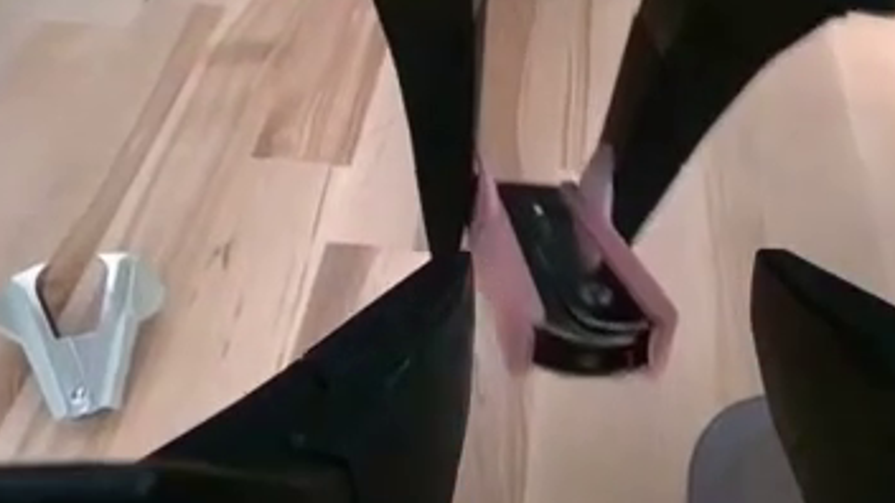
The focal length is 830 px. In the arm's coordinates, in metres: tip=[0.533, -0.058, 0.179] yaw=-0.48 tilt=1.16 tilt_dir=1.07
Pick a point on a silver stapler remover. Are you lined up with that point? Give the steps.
Silver stapler remover: at (82, 359)
Where the gripper would land if lowered straight down: (627, 281)
Offset right in the image: about -0.161 m
Offset up in the image: about 0.081 m (measured parallel to the ground, though from here the point appears below the landing spot)
Image right, in the arm's axes = (cos(yaw), sin(yaw)) = (cos(-0.48), sin(-0.48)) = (0.887, -0.462)
Image up, in the arm's axes = (-sin(yaw), cos(yaw)) = (0.462, 0.887)
Move = offset right * image right + offset up * image up = -0.161 * (0.887, -0.462) + 0.081 * (0.462, 0.887) = (-0.105, 0.146) m
Goal = tip + move = (0.533, -0.058) + (-0.105, 0.146) = (0.428, 0.088) m
Length of the move = sqrt((-0.105)^2 + 0.146^2) = 0.180 m
Lined up (within 0.02 m)? 0.180 >= 0.02, so no
